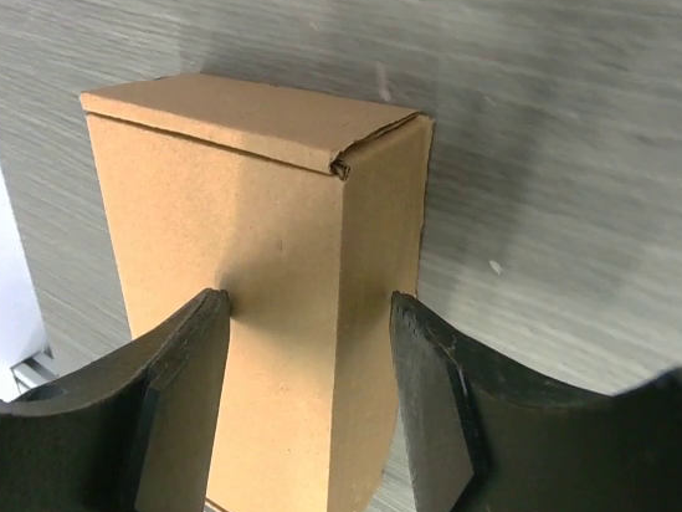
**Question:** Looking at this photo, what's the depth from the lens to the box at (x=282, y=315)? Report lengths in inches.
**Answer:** 5 inches

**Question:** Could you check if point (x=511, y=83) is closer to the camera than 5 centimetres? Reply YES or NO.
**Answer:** NO

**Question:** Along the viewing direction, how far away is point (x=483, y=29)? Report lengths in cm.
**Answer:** 13 centimetres

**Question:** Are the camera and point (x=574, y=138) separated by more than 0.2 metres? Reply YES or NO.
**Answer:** NO

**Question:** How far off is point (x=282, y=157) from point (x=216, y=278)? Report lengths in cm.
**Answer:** 5 centimetres

